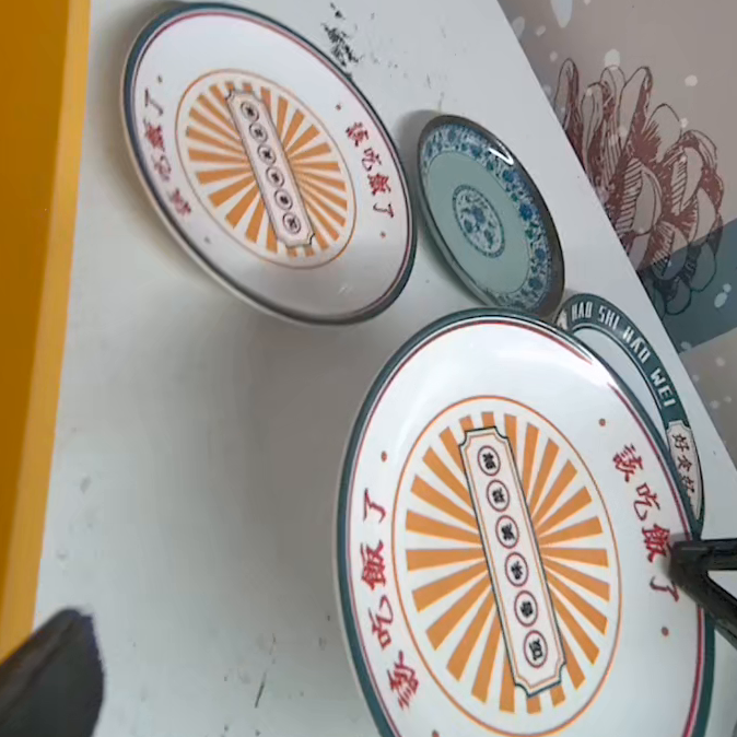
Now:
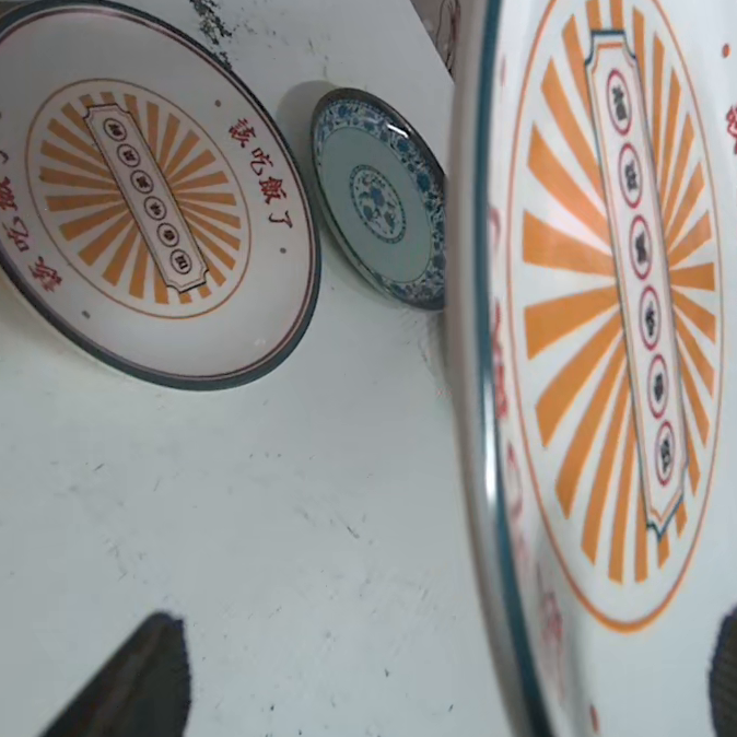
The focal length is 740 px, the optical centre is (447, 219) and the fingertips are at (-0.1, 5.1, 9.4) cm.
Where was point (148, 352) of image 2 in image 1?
[254, 283]
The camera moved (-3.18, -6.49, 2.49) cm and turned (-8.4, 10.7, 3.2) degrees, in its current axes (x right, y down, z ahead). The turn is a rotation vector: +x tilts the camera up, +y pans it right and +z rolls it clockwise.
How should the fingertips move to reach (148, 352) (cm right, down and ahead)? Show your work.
Same point in image 1: (254, 283)
Lens distortion: small
With the camera's turn undone = (254, 283) rotated by (8.4, -10.7, -3.2) degrees = (99, 190)
Shift in y = 190 − 352 = -162 px
Pixels from centre = 190 − 219 = -29 px
Depth = (focal length × move down − pixels from centre × move ahead) ÷ shift = (740 × (-6.49) − (-29) × 2.49) ÷ (-162) = (-4802.6 − (-72.21)) ÷ (-162) = -4730.39 ÷ (-162) = 29.2 cm
Right of the camera ≈ -11.8 cm
Down from the camera ≈ 4.9 cm
Offset = (right, down, depth) − fingertips = (-11.8, 4.9, 29.2) − (-0.1, 5.1, 9.4) = (-11.7, -0.2, 19.8) cm
If I closed now, would that point be between the fingertips? no
